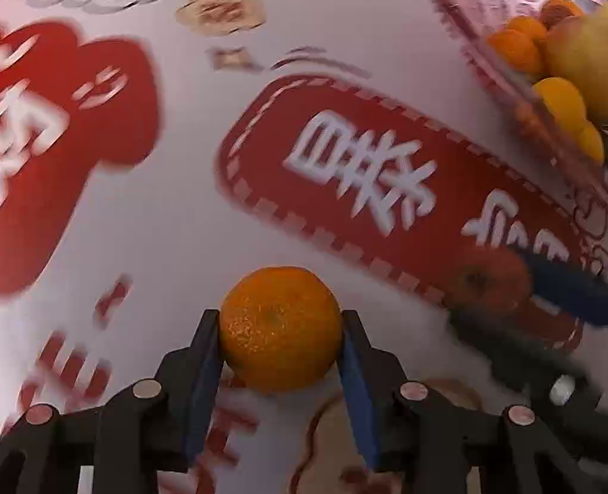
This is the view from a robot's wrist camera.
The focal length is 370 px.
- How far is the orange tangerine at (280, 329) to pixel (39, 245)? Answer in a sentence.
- I get 4in.
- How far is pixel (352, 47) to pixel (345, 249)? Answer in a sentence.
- I get 5in.
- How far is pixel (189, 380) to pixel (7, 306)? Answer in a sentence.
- I get 4in.
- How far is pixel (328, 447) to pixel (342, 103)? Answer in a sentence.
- I get 6in.
